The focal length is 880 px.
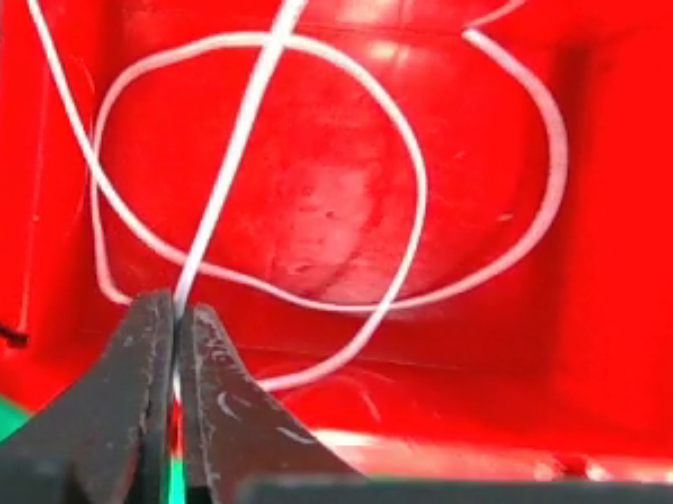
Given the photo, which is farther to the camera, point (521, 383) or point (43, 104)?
point (521, 383)

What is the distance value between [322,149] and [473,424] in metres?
0.092

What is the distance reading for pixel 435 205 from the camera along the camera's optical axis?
26.8 cm

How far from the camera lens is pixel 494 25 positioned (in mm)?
252

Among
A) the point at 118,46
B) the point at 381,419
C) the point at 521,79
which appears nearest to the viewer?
the point at 381,419

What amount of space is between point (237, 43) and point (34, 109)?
2.71 inches

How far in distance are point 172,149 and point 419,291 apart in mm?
85

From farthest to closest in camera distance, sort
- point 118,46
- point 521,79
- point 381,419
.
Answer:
point 521,79, point 118,46, point 381,419

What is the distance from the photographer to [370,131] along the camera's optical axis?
10.39 inches

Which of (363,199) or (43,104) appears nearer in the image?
(43,104)

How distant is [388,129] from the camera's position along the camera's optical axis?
10.42 inches

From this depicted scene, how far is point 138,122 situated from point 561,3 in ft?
0.391

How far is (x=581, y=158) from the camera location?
0.875ft

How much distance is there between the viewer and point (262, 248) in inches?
10.31

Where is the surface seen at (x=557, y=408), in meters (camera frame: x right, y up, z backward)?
(0.057, -0.041, -0.247)

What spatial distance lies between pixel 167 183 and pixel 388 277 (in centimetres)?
7.1

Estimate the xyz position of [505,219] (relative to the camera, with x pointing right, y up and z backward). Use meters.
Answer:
(0.049, 0.010, -0.272)

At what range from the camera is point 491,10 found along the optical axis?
0.234m

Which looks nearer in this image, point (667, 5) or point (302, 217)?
point (667, 5)

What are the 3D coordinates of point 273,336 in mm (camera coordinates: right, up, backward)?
(-19, -25, -264)

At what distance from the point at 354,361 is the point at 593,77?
107mm

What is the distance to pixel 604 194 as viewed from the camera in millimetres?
253

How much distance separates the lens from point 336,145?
26.3 cm
